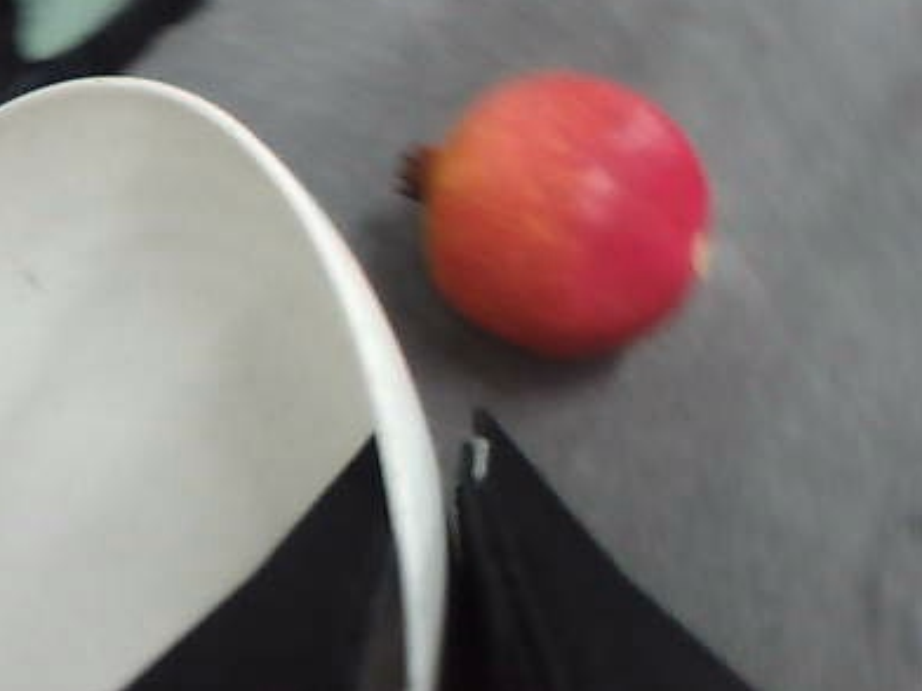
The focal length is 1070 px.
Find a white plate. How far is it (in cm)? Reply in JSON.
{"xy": [95, 353], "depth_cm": 20.8}
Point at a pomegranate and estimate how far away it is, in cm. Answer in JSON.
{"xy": [565, 193], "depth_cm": 26.9}
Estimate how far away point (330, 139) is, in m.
0.378
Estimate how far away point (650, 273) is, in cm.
27.5
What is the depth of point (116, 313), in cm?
20.5
